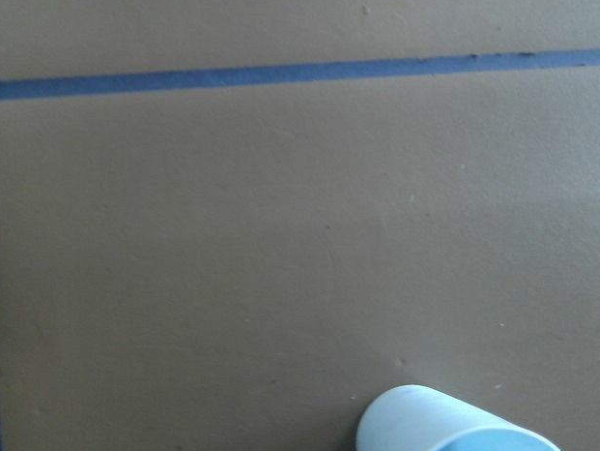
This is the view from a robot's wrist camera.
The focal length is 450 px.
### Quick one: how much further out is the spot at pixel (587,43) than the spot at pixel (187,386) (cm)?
It's 3.9 centimetres farther away.

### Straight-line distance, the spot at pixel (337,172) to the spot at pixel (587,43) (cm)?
~17.1 centimetres

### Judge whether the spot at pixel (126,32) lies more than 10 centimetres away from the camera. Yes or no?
Yes.

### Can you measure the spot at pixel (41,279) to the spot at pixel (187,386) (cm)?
Looks like 9.0 centimetres.

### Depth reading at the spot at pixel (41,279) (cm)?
22.1 centimetres, roughly.

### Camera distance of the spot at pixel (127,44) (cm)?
Its depth is about 23.4 centimetres.

